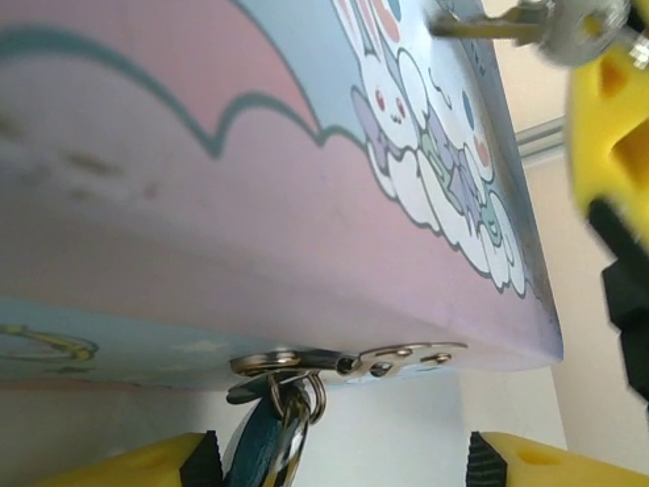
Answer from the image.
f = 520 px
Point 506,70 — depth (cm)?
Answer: Point 506,70 sits 59.5 centimetres from the camera.
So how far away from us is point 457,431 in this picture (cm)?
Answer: The z-distance from the camera to point 457,431 is 26.2 centimetres.
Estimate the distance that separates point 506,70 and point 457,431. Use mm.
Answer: The vector from point 506,70 to point 457,431 has a length of 466 millimetres.
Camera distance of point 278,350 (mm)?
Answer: Measured from the camera, point 278,350 is 75 millimetres away.
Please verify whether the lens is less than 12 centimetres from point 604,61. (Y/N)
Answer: Y
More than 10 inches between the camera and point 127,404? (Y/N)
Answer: N
